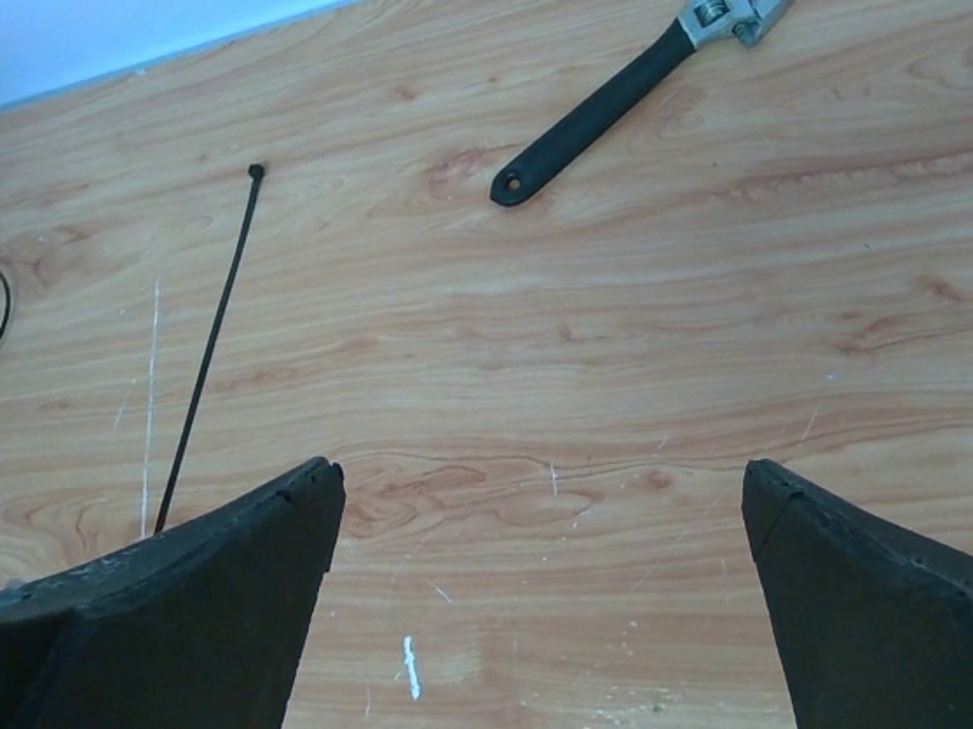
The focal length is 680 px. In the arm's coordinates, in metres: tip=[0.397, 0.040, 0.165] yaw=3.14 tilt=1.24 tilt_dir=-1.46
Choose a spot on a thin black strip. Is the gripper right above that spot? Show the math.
Thin black strip: pixel (206, 365)
Spot straight below the gripper: (639, 553)
Gap right in the picture ≈ -0.246 m
Gap up in the picture ≈ 0.114 m
Picture right, in the arm's axes = (cos(yaw), sin(yaw)) = (cos(3.14), sin(3.14)) = (-1.000, 0.002)
Picture up, in the arm's axes = (-sin(yaw), cos(yaw)) = (-0.002, -1.000)
Move = gap right × picture right + gap up × picture up = -0.246 × (-1.000, 0.002) + 0.114 × (-0.002, -1.000) = (0.246, -0.114) m
New position = tip + move = (0.397, 0.040) + (0.246, -0.114) = (0.643, -0.074) m
Length of the move = √(0.246² + (-0.114)²) = 0.271 m
Lined up (within 0.02 m)? 0.271 ≥ 0.02, so no
